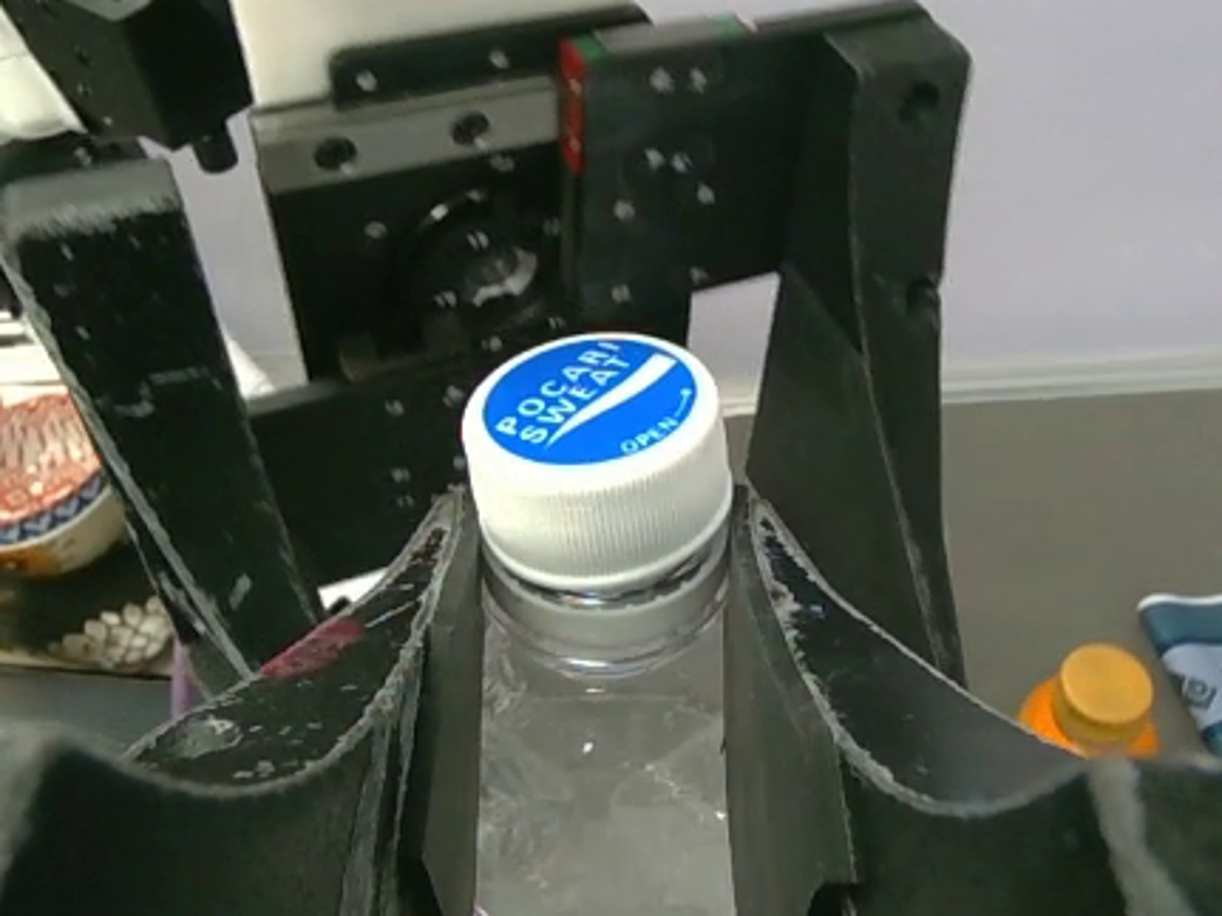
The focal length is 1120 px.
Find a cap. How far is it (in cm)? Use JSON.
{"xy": [593, 432], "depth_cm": 12.1}
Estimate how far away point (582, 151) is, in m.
0.16
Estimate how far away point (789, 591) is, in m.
0.11
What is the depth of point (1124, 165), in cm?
71.5
